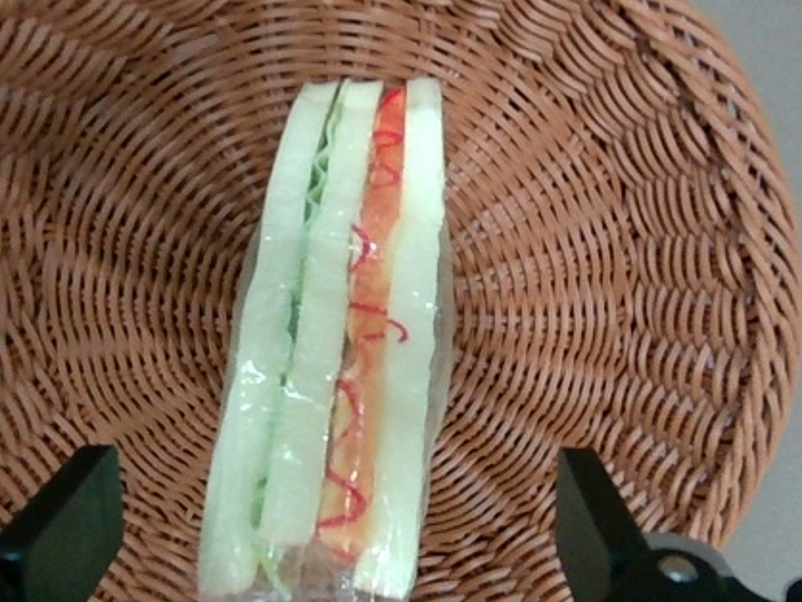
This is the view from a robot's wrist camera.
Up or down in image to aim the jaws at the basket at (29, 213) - up
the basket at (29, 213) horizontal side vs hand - left
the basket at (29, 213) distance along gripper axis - 0.106 m
